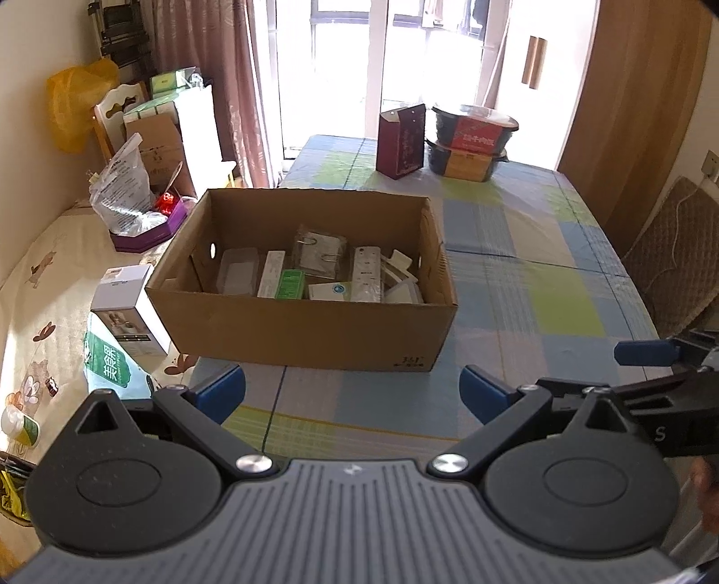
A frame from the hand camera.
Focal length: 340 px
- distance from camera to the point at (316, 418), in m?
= 0.359
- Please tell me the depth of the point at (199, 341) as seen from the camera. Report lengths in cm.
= 36.9
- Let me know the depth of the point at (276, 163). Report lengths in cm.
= 191.1
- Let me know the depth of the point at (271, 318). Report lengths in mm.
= 332
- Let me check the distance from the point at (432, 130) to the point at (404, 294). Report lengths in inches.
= 18.6
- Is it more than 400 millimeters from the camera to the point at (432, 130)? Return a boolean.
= True
